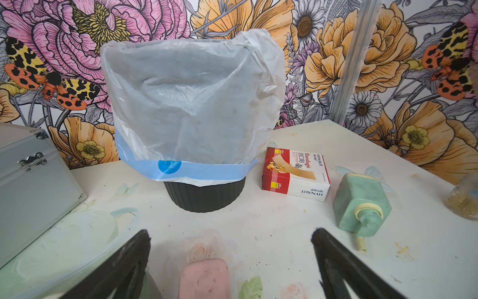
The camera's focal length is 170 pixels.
Distance of the green sharpener from the gripper fingertips? -> 25.5 centimeters
Distance of the bandage box located at (294,171) from the gripper fingertips? -> 29.7 centimeters
